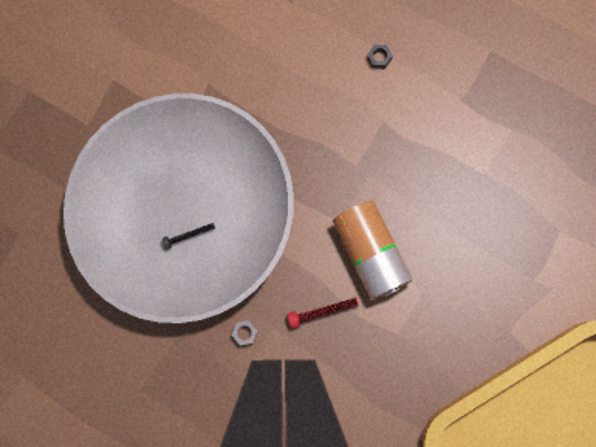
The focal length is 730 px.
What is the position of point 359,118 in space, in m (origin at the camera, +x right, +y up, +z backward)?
(0.037, 0.063, -0.438)

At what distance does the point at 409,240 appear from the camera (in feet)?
1.388

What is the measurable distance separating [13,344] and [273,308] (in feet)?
0.513

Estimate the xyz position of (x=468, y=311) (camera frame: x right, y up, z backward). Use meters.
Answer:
(0.096, -0.050, -0.413)

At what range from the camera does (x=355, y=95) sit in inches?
17.36

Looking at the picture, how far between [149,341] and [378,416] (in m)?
0.138

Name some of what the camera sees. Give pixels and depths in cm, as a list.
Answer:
- bolt (319, 311): 41.4 cm
- tray (576, 426): 39.5 cm
- bowl (175, 194): 43.5 cm
- battery (372, 249): 39.8 cm
- nut (237, 330): 41.5 cm

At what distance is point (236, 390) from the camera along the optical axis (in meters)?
0.416

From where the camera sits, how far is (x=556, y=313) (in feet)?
1.342

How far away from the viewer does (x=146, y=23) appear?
460mm

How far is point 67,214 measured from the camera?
415 mm

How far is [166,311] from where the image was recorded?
0.406 m

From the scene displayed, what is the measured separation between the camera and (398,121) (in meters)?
0.436

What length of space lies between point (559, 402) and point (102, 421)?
0.255m
